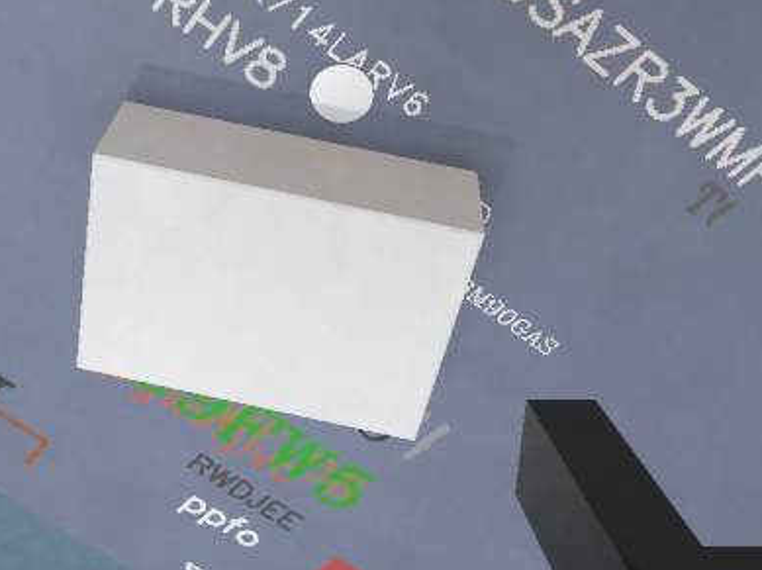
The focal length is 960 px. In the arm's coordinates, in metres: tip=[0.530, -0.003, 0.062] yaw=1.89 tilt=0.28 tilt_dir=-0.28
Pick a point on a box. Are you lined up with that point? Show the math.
Box: at (275, 267)
Where the gripper would land: (299, 100)
Error right in the picture ≈ -0.001 m
Error up in the picture ≈ -0.035 m
Picture right, in the arm's axes = (cos(yaw), sin(yaw)) = (cos(1.89), sin(1.89)) = (-0.314, 0.949)
Picture up, in the arm's axes = (-sin(yaw), cos(yaw)) = (-0.949, -0.314)
Move = error right × picture right + error up × picture up = -0.001 × (-0.314, 0.949) + (-0.035) × (-0.949, -0.314) = (0.034, 0.010) m
New position = tip + move = (0.530, -0.003) + (0.034, 0.010) = (0.564, 0.007) m
Distance to move = √(0.034² + 0.010²) = 0.035 m
Lined up (within 0.02 m)? 0.035 ≥ 0.02, so no
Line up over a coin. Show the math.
Coin: at (341, 93)
Where the gripper would land: (299, 100)
Error right in the picture ≈ 0.013 m
Error up in the picture ≈ 0.004 m
Picture right, in the arm's axes = (cos(yaw), sin(yaw)) = (cos(1.89), sin(1.89)) = (-0.314, 0.949)
Picture up, in the arm's axes = (-sin(yaw), cos(yaw)) = (-0.949, -0.314)
Move = error right × picture right + error up × picture up = 0.013 × (-0.314, 0.949) + 0.004 × (-0.949, -0.314) = (-0.008, 0.011) m
New position = tip + move = (0.530, -0.003) + (-0.008, 0.011) = (0.522, 0.008) m
Distance to move = √((-0.008)² + 0.011²) = 0.014 m
Already lined up (within 0.02 m)? 0.014 < 0.02, so yes
